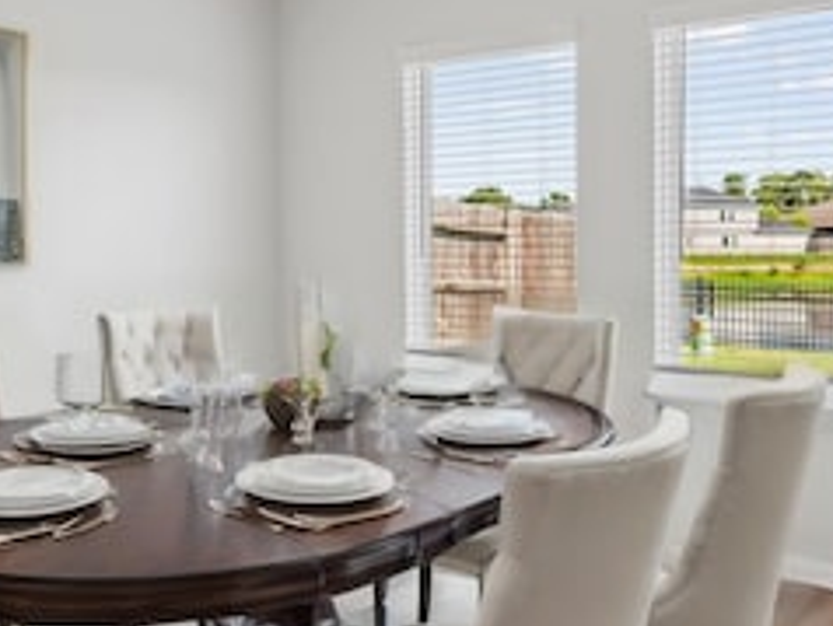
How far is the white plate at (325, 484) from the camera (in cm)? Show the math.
Opposite edges: (234, 480), (396, 481)
Real size ~ 29.8 cm
Apparent size = sqrt((396 - 234)**2 + (481 - 480)**2) = 162 px
Focal length ~ 960 px
Distance = focal length * real size / apparent size = 960 * 29.8 / 162 = 176.6 cm
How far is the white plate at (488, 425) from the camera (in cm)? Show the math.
Opposite edges: (420, 429), (555, 430)
Real size ~ 31.8 cm
Apparent size = sqrt((555 - 420)**2 + (430 - 429)**2) = 135 px
Distance = focal length * real size / apparent size = 960 * 31.8 / 135 = 226.1 cm
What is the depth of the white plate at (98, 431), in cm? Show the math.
Opposite edges: (22, 435), (158, 435)
Real size ~ 31.5 cm
Apparent size = 158 - 22 = 136 px
Distance = focal length * real size / apparent size = 960 * 31.5 / 136 = 222.4 cm
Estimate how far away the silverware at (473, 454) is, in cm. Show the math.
Opposite edges: (424, 445), (520, 453)
Real size ~ 21.3 cm
Apparent size = sqrt((520 - 424)**2 + (453 - 445)**2) = 96 px
Distance = focal length * real size / apparent size = 960 * 21.3 / 96 = 213.0 cm
